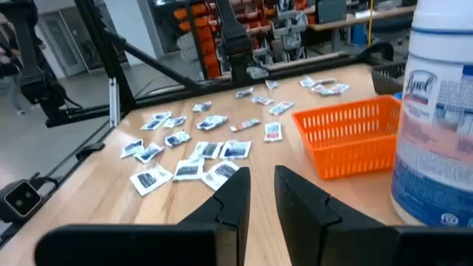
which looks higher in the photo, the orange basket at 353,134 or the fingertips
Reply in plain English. In the photo, the orange basket at 353,134 appears higher than the fingertips.
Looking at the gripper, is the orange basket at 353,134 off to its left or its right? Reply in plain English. I'd say right.
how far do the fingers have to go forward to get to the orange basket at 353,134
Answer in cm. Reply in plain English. About 25.7cm along the axis.
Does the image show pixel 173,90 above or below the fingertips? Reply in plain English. In the image, pixel 173,90 is above the fingertips.
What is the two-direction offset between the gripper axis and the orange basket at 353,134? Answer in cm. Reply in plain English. It's 17.5cm right and 7.8cm down in the gripper's frame.
